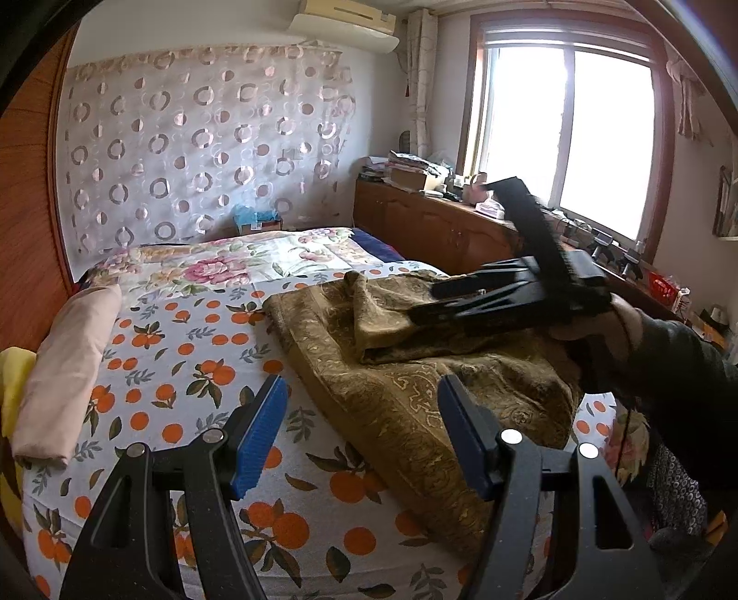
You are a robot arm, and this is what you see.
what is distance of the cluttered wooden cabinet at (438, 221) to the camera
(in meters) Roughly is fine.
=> Roughly 1.62 m
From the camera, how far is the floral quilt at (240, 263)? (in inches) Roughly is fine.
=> Roughly 42 in
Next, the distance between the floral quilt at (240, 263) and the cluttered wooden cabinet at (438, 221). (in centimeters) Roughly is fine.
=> Roughly 116 cm
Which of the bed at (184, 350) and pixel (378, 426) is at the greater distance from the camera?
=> The bed at (184, 350)
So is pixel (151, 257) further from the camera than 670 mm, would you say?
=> Yes
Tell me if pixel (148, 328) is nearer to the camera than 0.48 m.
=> Yes
